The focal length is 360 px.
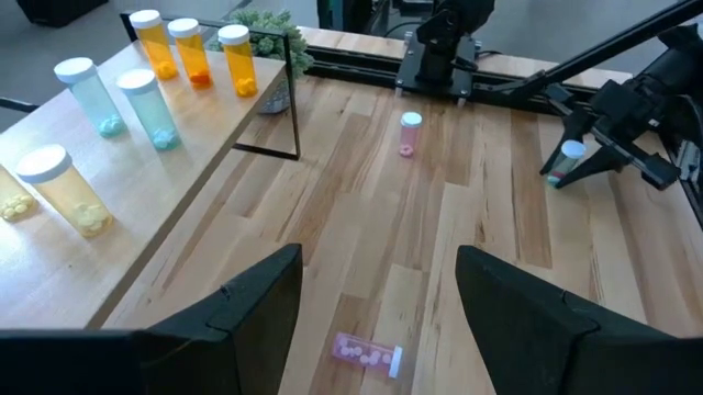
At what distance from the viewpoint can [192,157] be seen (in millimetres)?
295

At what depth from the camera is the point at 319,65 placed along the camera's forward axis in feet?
2.13

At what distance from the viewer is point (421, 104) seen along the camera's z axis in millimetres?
597

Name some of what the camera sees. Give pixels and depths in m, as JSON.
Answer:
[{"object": "bottle", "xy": [566, 161], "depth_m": 0.446}]

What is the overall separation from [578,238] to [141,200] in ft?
1.51

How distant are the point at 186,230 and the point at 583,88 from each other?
25.77 inches

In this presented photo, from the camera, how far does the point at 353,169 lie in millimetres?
496

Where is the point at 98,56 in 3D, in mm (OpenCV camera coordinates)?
(-1659, -936, 2283)

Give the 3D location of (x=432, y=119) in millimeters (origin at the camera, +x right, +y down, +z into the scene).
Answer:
(125, -131, 570)

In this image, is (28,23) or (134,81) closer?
(134,81)

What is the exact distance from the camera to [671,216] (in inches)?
17.57

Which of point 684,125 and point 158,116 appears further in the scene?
point 684,125

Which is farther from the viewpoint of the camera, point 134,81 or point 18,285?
point 134,81

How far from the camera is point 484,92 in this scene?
0.59 meters

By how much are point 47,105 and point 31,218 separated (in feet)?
0.49

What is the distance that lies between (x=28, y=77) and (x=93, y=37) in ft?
1.76

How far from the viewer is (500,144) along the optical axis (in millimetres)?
533

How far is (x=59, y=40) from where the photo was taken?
240.9 centimetres
